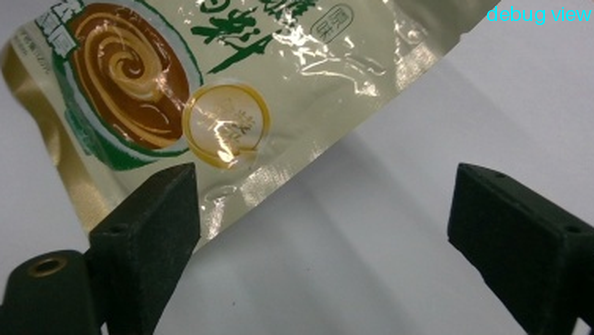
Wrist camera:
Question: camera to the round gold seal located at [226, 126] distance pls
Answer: 123 mm

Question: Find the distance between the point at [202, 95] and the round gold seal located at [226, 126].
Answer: 14 mm

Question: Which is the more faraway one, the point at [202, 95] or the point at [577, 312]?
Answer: The point at [202, 95]

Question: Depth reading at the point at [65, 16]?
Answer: 129 mm

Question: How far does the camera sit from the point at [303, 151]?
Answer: 125 mm

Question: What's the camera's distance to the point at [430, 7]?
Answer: 119 mm

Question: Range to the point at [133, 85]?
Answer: 125 mm

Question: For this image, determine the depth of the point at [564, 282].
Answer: 64 mm

